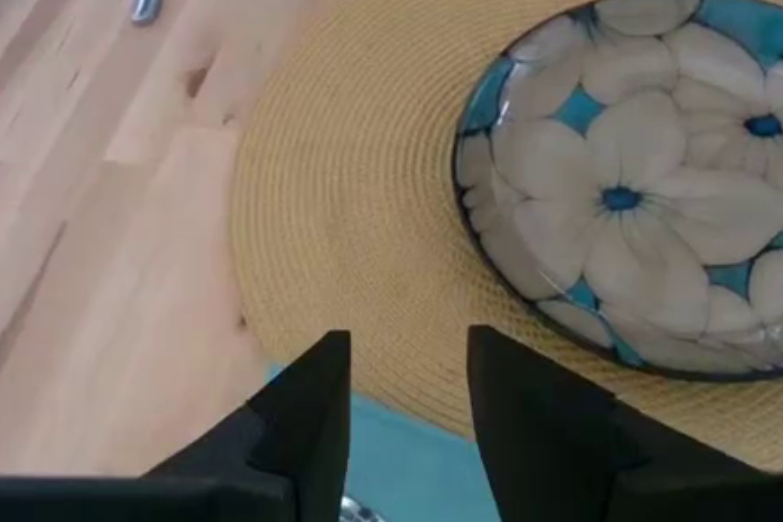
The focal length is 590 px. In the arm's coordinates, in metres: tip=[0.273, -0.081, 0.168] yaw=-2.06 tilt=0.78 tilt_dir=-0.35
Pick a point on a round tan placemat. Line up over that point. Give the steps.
Round tan placemat: pixel (357, 260)
Going straight down, the gripper lands at: (430, 447)
Error right in the picture: about -0.034 m
Error up in the picture: about 0.098 m
Picture right, in the arm's axes = (cos(yaw), sin(yaw)) = (cos(-2.06), sin(-2.06)) = (-0.470, -0.883)
Picture up, in the arm's axes = (-sin(yaw), cos(yaw)) = (0.883, -0.470)
Move = error right * picture right + error up * picture up = -0.034 * (-0.470, -0.883) + 0.098 * (0.883, -0.470) = (0.103, -0.016) m
Goal = tip + move = (0.273, -0.081) + (0.103, -0.016) = (0.376, -0.097) m
Length of the move = sqrt(0.103^2 + (-0.016)^2) = 0.104 m
Lined up to begin with (within 0.02 m)? 0.104 >= 0.02, so no
